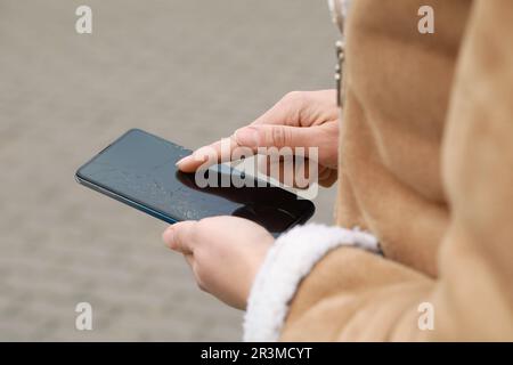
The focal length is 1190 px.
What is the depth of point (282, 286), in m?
0.552
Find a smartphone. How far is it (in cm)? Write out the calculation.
Location: (180, 191)
Edge pixels: (82, 165), (310, 216)
Apparent span = sqrt((310 - 82)^2 + (216 - 165)^2) = 234 px
Physical span ≈ 14.5 cm
Distance = focal length * physical span / apparent span = 1190 * 14.5 / 234 = 73.7 cm
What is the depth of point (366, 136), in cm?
56.7
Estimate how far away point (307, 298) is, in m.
0.550
